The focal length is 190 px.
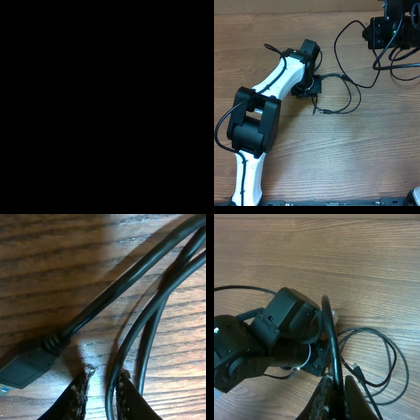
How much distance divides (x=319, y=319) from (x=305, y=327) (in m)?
0.03

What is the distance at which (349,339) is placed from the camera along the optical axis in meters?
0.45

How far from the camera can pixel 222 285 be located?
0.71 meters

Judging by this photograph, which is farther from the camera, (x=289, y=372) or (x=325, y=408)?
(x=289, y=372)

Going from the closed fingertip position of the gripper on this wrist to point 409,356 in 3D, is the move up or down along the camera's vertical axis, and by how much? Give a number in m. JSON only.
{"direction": "down", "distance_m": 0.051}

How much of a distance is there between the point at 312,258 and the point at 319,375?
344mm

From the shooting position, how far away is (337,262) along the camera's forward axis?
1.661ft

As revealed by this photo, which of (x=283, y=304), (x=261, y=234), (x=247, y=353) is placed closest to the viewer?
(x=247, y=353)

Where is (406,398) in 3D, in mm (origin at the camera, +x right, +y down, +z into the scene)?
(185, 169, 360)

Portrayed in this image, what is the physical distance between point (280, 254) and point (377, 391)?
49.1cm

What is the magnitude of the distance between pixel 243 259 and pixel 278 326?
51.7 cm

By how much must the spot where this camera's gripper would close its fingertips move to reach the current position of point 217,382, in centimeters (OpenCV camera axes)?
(-12.4, 3.9, 13.2)

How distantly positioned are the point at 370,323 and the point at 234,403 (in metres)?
0.46

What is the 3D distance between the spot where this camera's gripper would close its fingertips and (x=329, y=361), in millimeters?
288

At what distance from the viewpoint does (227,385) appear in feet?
0.78

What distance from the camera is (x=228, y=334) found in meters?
0.24

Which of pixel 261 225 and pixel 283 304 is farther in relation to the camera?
pixel 261 225

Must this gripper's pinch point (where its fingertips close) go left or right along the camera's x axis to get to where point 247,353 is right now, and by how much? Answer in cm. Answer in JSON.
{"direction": "left", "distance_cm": 9.8}

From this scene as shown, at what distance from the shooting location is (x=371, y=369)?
1.330ft

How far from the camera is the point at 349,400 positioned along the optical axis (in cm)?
6.5

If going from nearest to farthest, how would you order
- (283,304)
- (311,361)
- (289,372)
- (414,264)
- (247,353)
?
(247,353) < (283,304) < (311,361) < (414,264) < (289,372)

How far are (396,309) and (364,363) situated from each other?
0.469 ft

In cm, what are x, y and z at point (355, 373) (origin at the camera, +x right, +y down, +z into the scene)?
(8.5, 12.2, 39.6)

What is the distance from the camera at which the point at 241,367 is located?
0.23 meters

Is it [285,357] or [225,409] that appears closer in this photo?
[285,357]

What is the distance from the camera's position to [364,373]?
411mm

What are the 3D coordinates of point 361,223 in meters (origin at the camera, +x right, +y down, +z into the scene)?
(0.123, -0.257, 0.498)
